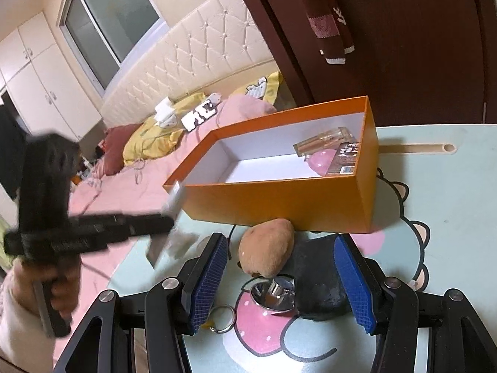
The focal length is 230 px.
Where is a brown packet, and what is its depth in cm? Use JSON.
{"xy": [346, 160], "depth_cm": 22.6}
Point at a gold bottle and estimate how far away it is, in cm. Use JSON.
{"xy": [323, 141], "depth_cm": 26.4}
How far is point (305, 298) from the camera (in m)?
0.133
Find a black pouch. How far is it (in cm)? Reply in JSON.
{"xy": [318, 281], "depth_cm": 13.8}
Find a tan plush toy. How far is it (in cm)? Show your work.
Location: (267, 245)
Endpoints: (261, 276), (269, 220)
Span in the image = sqrt((269 - 261)^2 + (276 - 220)^2) = 57 px
Real span: about 4.8 cm
Depth = focal length * real span / span in the image = 230 * 4.8 / 57 = 19.4 cm
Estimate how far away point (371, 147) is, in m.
0.198
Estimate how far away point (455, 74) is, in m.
0.503
